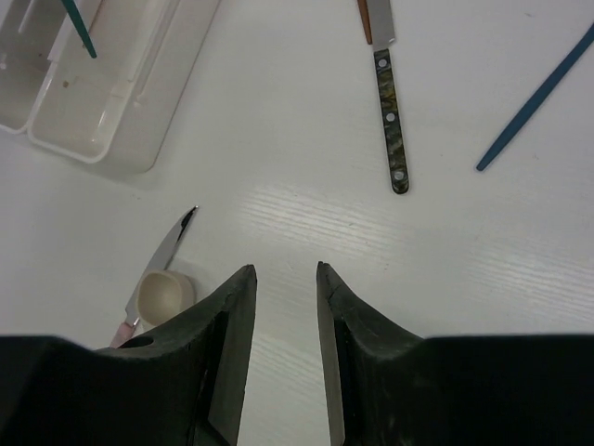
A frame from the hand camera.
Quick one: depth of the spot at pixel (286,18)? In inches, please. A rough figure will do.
Approximately 13 inches.

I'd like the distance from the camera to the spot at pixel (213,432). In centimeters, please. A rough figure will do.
8 centimeters, roughly.

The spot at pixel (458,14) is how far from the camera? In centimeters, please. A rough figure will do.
Its depth is about 28 centimeters.

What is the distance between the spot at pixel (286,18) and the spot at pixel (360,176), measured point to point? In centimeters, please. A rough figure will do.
Roughly 16 centimeters.

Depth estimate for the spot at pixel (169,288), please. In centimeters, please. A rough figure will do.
Approximately 29 centimeters.

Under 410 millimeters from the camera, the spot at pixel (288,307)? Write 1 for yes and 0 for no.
1

